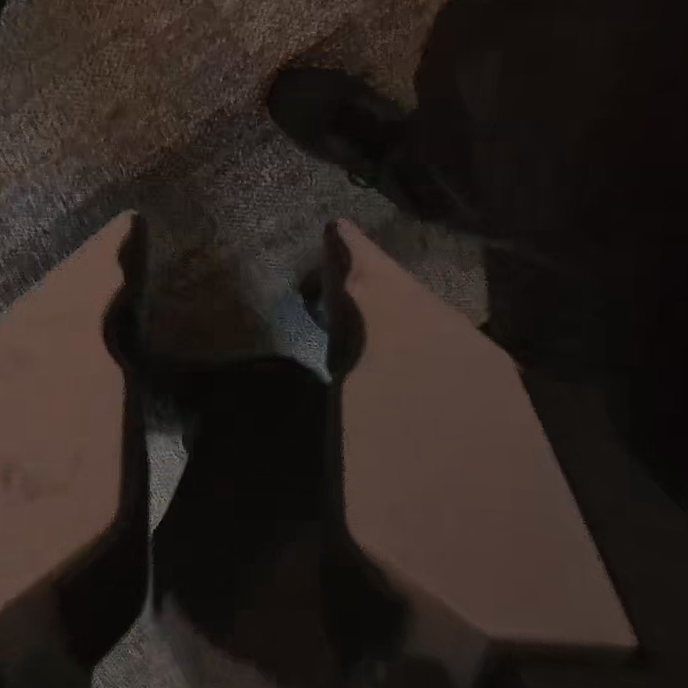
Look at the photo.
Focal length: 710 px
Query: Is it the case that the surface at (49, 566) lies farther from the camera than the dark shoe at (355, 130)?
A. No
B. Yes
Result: A
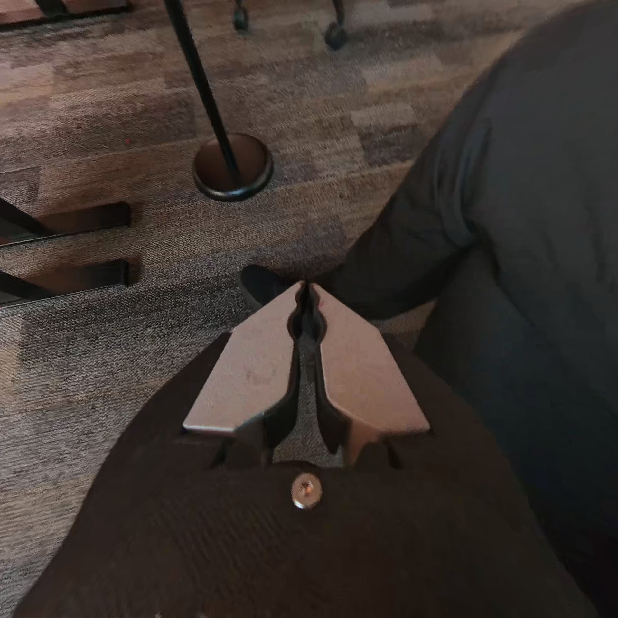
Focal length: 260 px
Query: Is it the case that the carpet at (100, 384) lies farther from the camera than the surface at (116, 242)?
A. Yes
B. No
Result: B
